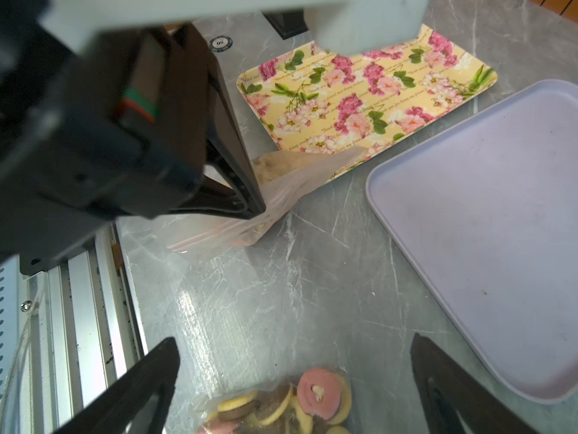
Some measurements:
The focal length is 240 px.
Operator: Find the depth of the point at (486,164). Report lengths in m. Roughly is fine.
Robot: roughly 0.26 m
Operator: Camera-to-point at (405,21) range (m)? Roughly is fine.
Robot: roughly 0.06 m
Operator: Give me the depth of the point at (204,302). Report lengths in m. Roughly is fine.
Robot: roughly 0.24 m
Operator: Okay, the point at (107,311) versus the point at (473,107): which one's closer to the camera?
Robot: the point at (107,311)
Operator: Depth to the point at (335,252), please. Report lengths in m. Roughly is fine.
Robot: roughly 0.24 m
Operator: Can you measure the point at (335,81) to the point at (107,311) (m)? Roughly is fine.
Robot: roughly 0.37 m
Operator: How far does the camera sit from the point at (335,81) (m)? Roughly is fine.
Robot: roughly 0.34 m
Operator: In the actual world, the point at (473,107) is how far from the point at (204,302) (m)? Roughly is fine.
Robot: roughly 0.38 m
